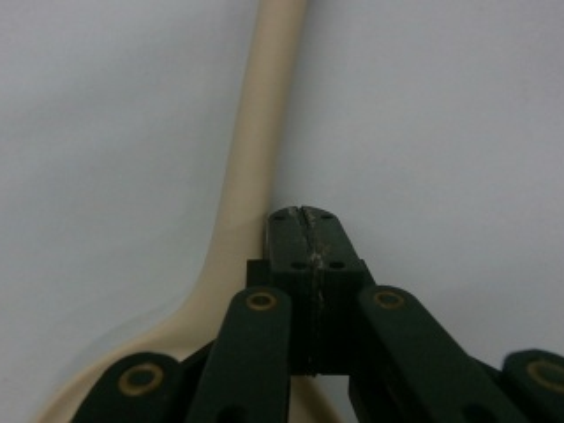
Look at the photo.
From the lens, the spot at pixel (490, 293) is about 13.1cm away.
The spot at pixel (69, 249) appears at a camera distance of 13.0cm.
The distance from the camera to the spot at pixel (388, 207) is 13.4cm.
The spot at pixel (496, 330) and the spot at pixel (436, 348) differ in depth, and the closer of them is the spot at pixel (436, 348).
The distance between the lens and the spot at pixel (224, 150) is 12.4cm.
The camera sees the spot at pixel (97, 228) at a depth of 12.9cm.
